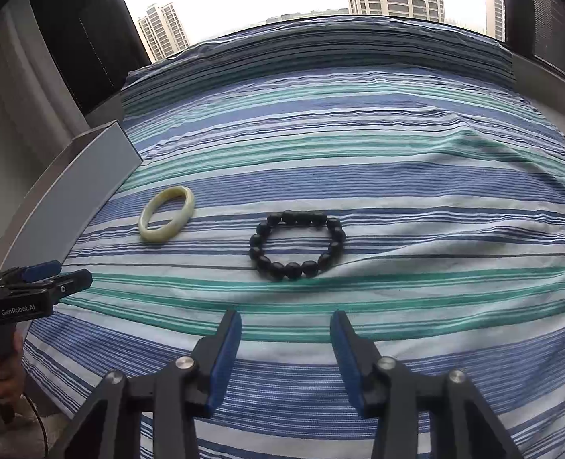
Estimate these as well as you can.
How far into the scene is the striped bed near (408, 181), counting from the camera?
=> 22.1 cm.
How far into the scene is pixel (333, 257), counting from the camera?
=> 18.7 cm.
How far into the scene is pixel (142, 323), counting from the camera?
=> 18.8 cm.
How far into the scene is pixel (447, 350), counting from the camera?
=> 12.2 cm.
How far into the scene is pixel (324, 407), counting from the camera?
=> 12.2 cm.
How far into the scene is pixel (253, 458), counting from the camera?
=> 10.5 cm.
